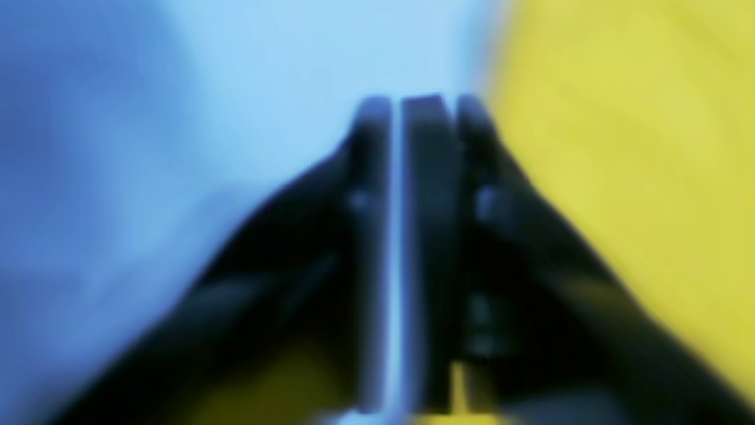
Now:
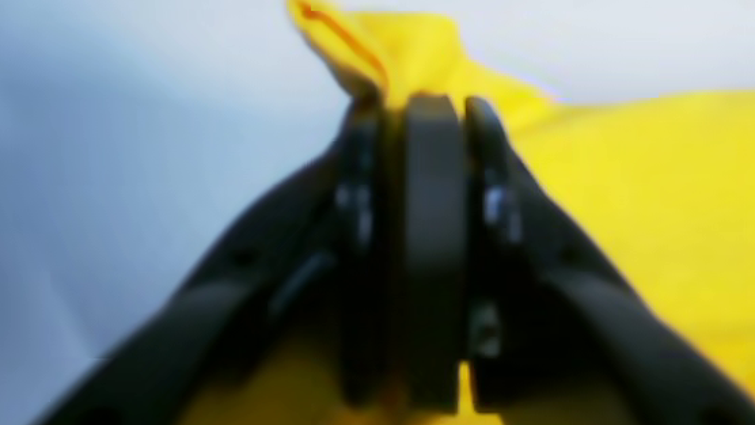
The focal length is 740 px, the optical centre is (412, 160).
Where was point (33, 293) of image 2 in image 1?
[201, 5]
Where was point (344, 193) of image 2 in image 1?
on the gripper
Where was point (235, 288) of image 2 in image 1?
on the gripper
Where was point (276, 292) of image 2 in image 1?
on the gripper
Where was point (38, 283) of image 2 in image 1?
out of view
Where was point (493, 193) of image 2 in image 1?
on the gripper
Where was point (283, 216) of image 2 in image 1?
on the gripper
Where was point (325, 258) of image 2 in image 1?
on the gripper
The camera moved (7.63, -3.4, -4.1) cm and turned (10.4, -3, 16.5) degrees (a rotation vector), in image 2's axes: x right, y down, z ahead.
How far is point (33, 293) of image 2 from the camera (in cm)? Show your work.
Same point in image 1: (201, 5)
Lens distortion: small
With the camera's turn undone = (201, 5) rotated by (-10.4, 3, -16.5) degrees = (229, 199)
Parallax in x = 229 - 33 = 196 px
Pixels from centre = 229 - 412 = -183 px
Depth = (focal length * move right - pixels from centre * move ahead) / parallax = (740 * 7.63 - (-183) * (-4.1)) / 196 = (5646.2 - 750.3) / 196 = 4895.9 / 196 = 25.0 cm
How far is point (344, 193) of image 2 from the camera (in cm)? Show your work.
Same point in image 1: it moves with the camera, so can't triangulate
Estimated depth: about 9.6 cm
